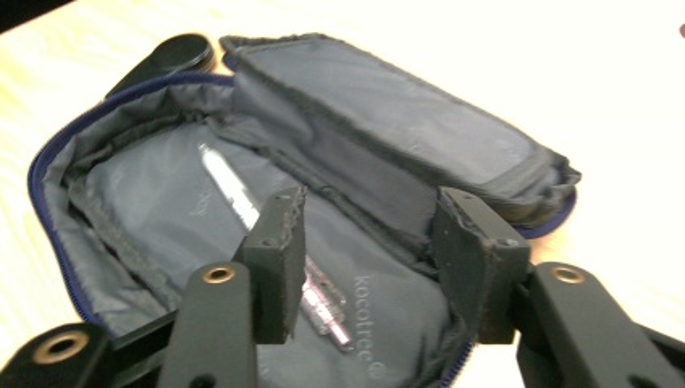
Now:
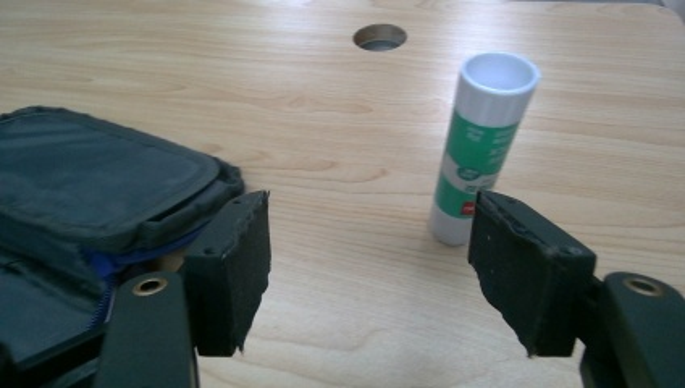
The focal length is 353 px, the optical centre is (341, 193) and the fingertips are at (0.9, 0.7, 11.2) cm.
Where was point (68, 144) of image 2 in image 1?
[376, 80]
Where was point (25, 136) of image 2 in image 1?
[328, 61]
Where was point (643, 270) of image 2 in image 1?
out of view
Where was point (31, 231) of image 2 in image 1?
[380, 163]
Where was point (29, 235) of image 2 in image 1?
[373, 166]
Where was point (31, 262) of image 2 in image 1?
[338, 192]
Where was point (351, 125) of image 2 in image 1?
out of view
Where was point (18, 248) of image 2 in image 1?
[329, 174]
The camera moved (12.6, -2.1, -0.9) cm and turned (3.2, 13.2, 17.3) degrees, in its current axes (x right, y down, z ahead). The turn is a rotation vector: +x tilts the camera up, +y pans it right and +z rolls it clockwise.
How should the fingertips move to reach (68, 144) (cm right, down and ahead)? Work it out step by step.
Same point in image 1: (376, 80)
Lens distortion: small
With the camera's turn undone = (376, 80) rotated by (-3.2, -13.2, -17.3) degrees = (263, 107)
Shift in x = 263 - 68 = 195 px
Pixels from centre = 263 - 341 = -78 px
Depth = (focal length × move right - pixels from centre × move ahead) / shift = (353 × 12.6 - (-78) × (-0.9)) / 195 = (4447.8 - 70.2) / 195 = 4377.6 / 195 = 22.4 cm
Right of the camera ≈ -17.5 cm
Down from the camera ≈ -3.2 cm
From the fingertips = (right, down, depth) - fingertips = (-17.5, -3.2, 22.4) - (0.9, 0.7, 11.2) = (-18.4, -3.9, 11.2) cm
If I closed now, would that point be between the fingertips? no
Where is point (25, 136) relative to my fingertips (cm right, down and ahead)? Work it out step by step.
Same point in image 1: (328, 61)
Lens distortion: small
With the camera's turn undone = (328, 61) rotated by (-3.2, -13.2, -17.3) degrees = (209, 100)
Shift in x = 209 - 25 = 184 px
Pixels from centre = 209 - 341 = -132 px
Depth = (focal length × move right - pixels from centre × move ahead) / shift = (353 × 12.6 - (-132) × (-0.9)) / 184 = (4447.8 - 118.8) / 184 = 4329 / 184 = 23.5 cm
Right of the camera ≈ -21.3 cm
Down from the camera ≈ -3.8 cm
From the fingertips = (right, down, depth) - fingertips = (-21.3, -3.8, 23.5) - (0.9, 0.7, 11.2) = (-22.2, -4.5, 12.3) cm
If I closed now, would that point be between the fingertips? no
